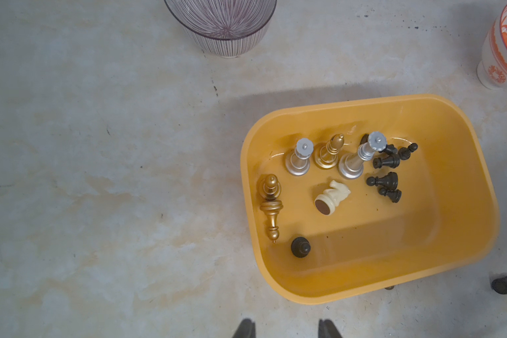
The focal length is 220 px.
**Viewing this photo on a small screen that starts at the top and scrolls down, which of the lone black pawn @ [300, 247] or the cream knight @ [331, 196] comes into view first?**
the cream knight

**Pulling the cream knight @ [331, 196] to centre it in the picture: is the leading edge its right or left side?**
left

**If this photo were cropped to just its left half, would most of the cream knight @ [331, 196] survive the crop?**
no

